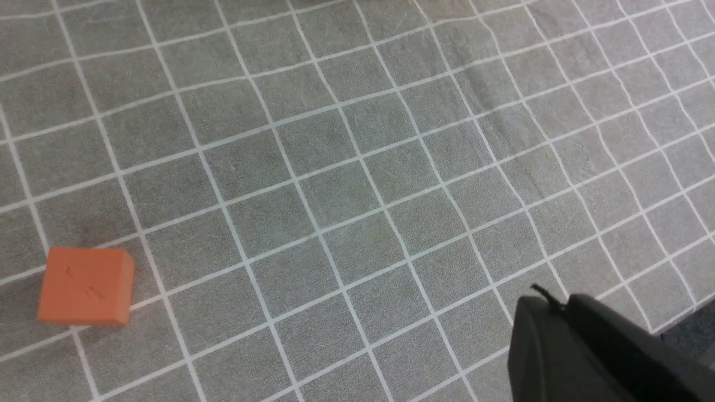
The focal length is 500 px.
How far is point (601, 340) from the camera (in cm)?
9.7
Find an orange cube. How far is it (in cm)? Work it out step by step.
Pixel: (87, 286)
Opposite edges: (85, 325), (87, 248)
Span in pixels = sqrt((87 - 85)^2 + (325 - 248)^2) = 77 px
Actual span ≈ 3.8 cm
Distance from the camera = focal length * actual span / span in pixels = 500 * 3.8 / 77 = 24.7 cm
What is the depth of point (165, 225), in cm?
29.9
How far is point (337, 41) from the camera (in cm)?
36.5
